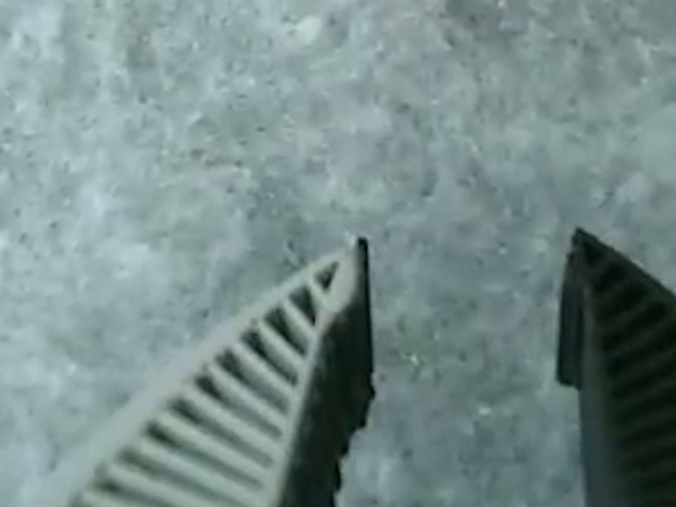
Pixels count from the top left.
**Question:** Give me the depth of the spot at pixel column 423, row 345. Use centimeters. Just the number.
**Answer:** 16.3

**Question:** the camera and the spot at pixel column 494, row 284 more than 9.6 centimetres apart? Yes or no?
**Answer:** yes

**Question:** Taking 7 centimetres as the threshold, is the spot at pixel column 608, row 71 beyond it from the camera? Yes or no?
**Answer:** yes

